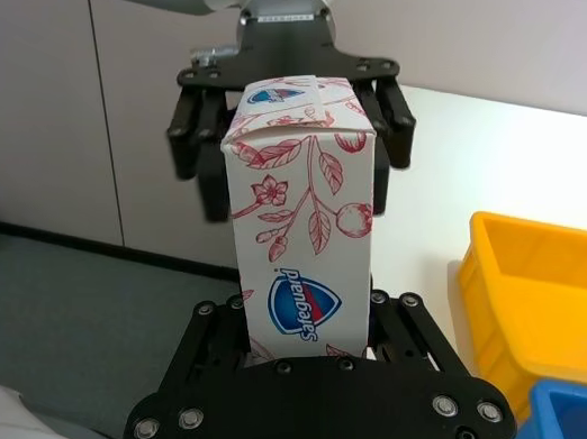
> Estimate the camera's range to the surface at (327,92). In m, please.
0.130 m
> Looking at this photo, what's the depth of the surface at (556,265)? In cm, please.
40.6 cm
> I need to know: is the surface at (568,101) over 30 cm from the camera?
yep
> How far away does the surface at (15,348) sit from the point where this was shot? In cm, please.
99.6 cm
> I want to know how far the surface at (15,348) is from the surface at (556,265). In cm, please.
108.4 cm
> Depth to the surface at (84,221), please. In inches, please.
45.6 in
